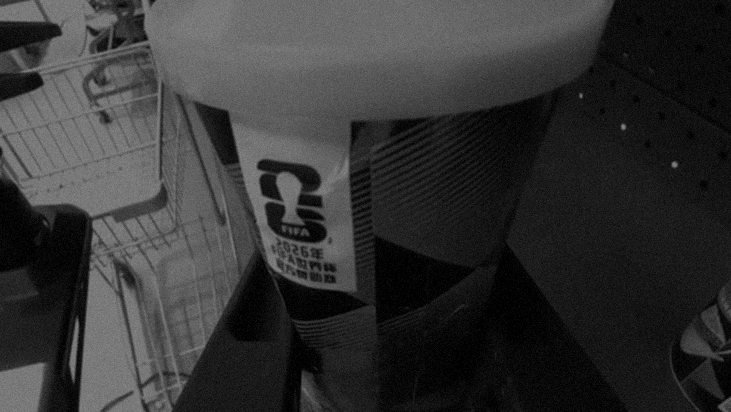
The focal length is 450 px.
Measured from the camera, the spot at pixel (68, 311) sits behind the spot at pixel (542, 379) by 346 millimetres.
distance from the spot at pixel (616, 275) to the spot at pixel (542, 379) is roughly 247 millimetres
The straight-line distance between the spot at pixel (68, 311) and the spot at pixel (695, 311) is 509 millimetres.
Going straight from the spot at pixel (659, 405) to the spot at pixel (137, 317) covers 1351 millimetres.
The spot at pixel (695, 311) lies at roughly 267 millimetres from the camera.
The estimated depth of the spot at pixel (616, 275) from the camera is 287 millimetres.
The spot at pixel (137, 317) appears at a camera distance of 1275 millimetres.
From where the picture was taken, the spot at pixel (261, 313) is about 89 millimetres away.
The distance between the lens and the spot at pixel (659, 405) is 228 millimetres.
